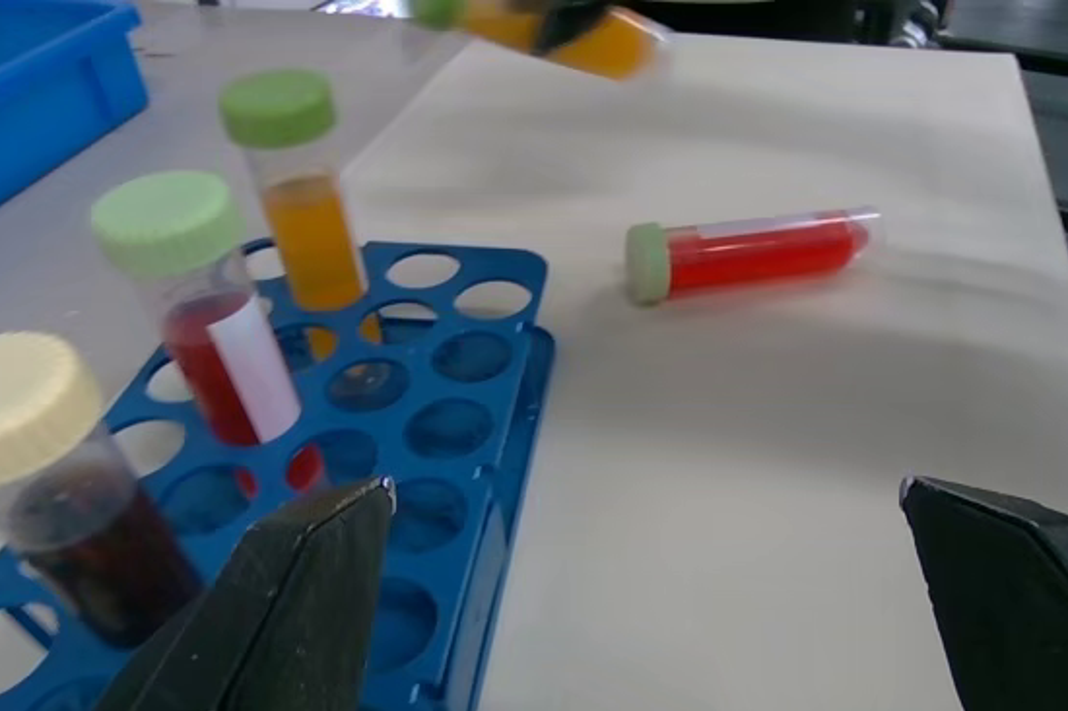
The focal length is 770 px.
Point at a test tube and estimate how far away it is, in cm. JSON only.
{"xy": [672, 261], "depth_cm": 34.1}
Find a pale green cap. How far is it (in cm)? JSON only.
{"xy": [164, 224], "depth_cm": 18.4}
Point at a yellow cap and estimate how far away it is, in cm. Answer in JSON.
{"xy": [33, 397], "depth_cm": 14.3}
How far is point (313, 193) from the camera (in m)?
0.25
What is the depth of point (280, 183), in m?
0.25
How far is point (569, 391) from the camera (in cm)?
31.6
